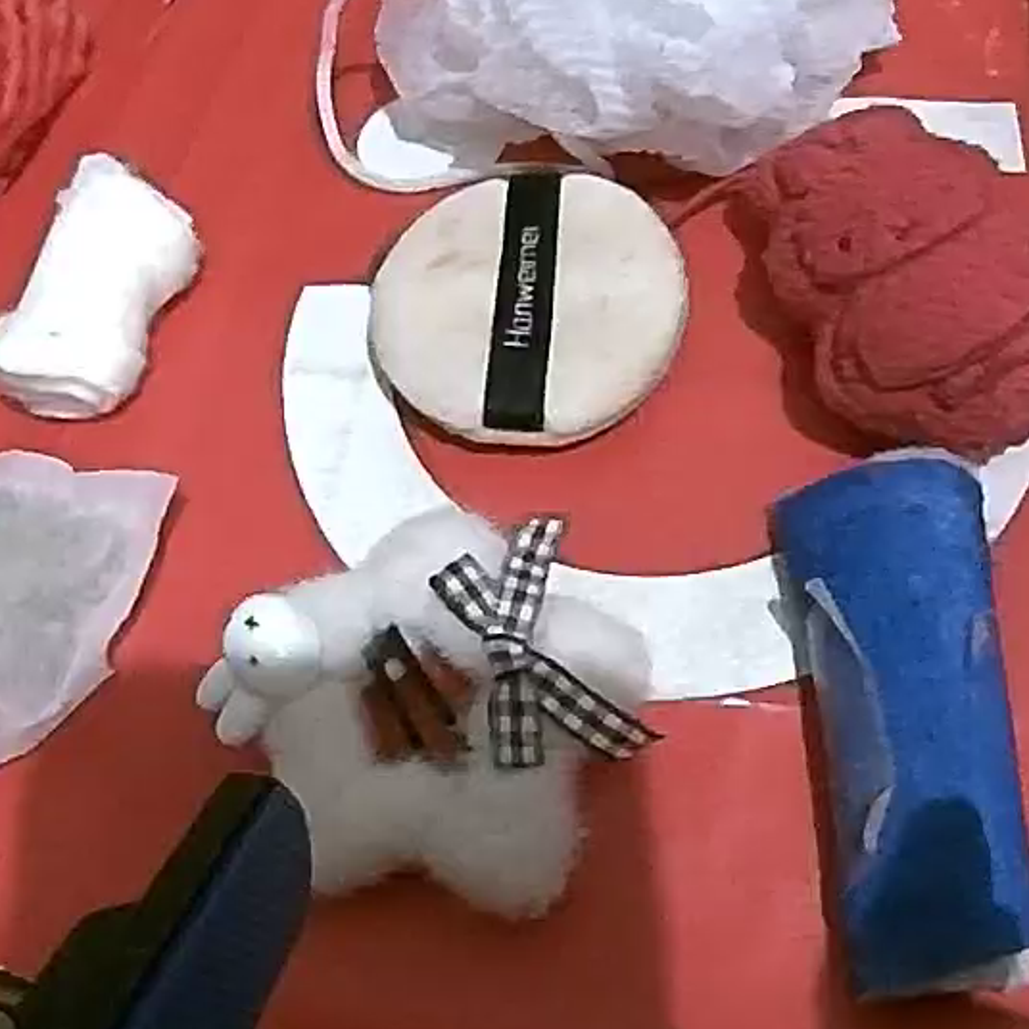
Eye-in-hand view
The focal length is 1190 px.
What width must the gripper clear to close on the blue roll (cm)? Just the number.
2.5
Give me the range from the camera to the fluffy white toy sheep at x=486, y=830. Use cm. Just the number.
15.0
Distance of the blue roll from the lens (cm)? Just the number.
16.2
